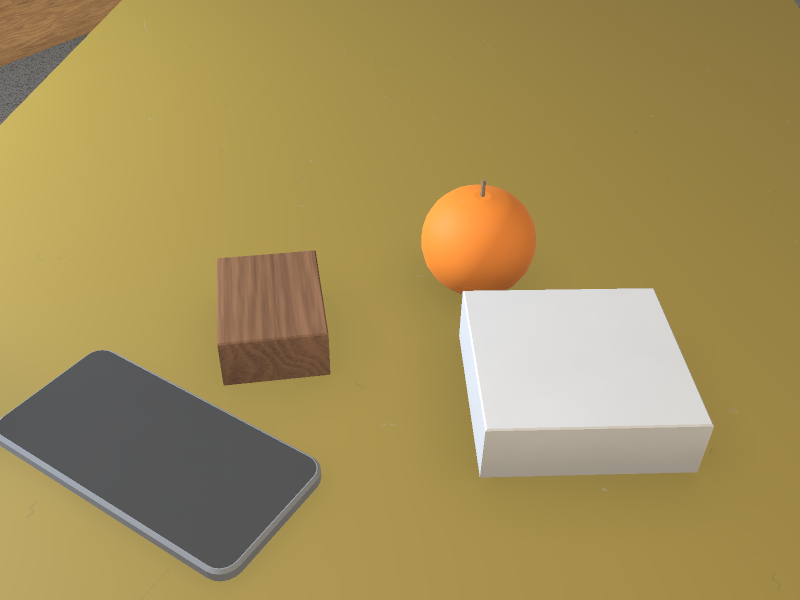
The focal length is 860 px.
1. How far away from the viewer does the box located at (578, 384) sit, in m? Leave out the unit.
0.412
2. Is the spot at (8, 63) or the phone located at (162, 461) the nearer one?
phone located at (162, 461)
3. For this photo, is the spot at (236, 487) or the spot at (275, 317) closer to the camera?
spot at (236, 487)
